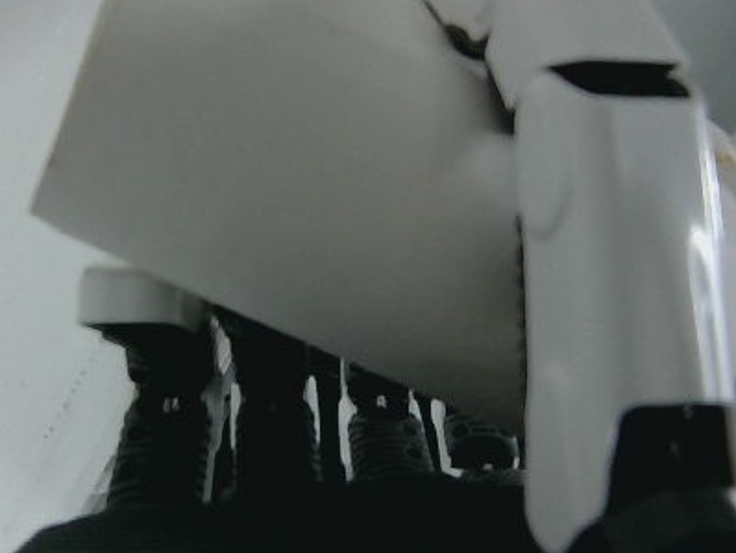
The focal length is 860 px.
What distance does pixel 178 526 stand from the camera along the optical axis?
0.335 ft

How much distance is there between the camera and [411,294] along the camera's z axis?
12.3 centimetres

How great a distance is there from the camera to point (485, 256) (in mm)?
120

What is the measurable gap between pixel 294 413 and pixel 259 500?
0.241 feet

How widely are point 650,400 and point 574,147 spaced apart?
0.088 feet

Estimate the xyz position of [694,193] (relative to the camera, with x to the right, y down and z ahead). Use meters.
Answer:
(0.033, -0.008, 0.089)

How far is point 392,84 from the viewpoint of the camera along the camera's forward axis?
0.117 m

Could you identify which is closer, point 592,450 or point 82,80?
point 592,450

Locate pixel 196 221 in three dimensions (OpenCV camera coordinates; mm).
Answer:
(-24, -8, 120)

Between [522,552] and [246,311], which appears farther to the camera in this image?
[246,311]

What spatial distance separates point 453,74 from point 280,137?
1.02 inches

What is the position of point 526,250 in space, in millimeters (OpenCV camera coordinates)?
(17, -3, 97)

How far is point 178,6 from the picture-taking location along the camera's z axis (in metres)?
0.115

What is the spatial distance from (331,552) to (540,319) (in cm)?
3.6

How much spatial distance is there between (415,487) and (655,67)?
58mm

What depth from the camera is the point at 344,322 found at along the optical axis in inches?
5.03

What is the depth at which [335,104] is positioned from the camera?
11.5 cm

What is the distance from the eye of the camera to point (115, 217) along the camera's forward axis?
0.122 m

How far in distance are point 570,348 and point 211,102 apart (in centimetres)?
5.8

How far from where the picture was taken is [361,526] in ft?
0.340
